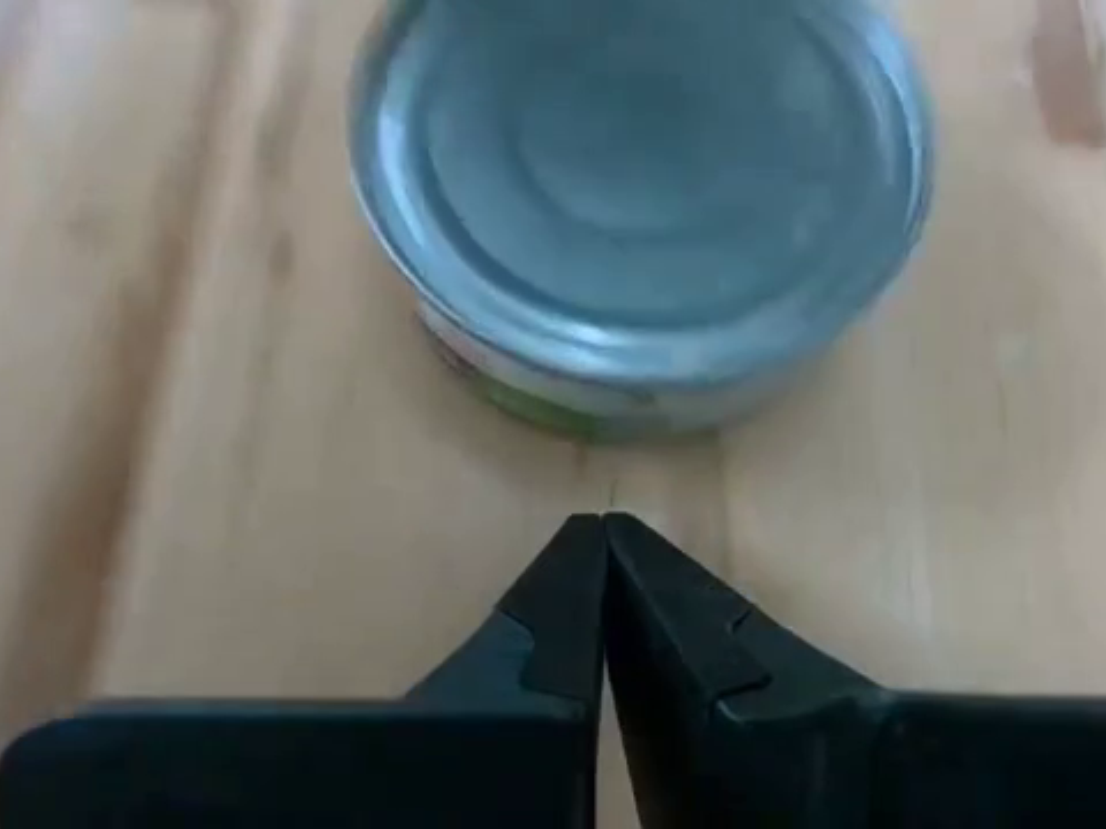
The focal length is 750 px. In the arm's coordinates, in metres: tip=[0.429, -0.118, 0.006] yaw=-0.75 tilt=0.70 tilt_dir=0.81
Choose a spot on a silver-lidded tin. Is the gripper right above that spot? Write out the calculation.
Silver-lidded tin: pixel (644, 171)
Where the gripper would land: (602, 564)
Gap right in the image ≈ 0.005 m
Gap up in the image ≈ 0.049 m
Image right, in the arm's axes = (cos(yaw), sin(yaw)) = (cos(-0.75), sin(-0.75)) = (0.732, -0.682)
Image up, in the arm's axes = (-sin(yaw), cos(yaw)) = (0.682, 0.732)
Move = gap right * image right + gap up * image up = 0.005 * (0.732, -0.682) + 0.049 * (0.682, 0.732) = (0.037, 0.032) m
Target = tip + move = (0.429, -0.118) + (0.037, 0.032) = (0.466, -0.086) m
Length of the move = sqrt(0.037^2 + 0.032^2) = 0.049 m
Lined up (within 0.02 m)? 0.049 >= 0.02, so no
